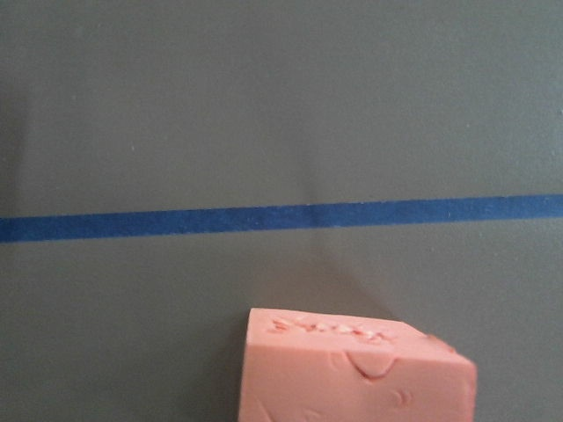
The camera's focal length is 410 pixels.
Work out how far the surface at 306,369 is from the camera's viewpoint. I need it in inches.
4.5 inches.

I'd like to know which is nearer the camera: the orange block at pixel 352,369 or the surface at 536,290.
The orange block at pixel 352,369.

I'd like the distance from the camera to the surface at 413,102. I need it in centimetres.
17.6 centimetres.

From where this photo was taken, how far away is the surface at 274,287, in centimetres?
16.7 centimetres.

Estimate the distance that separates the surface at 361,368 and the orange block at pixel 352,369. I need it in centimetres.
0.3 centimetres.

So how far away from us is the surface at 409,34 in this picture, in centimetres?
17.9 centimetres.

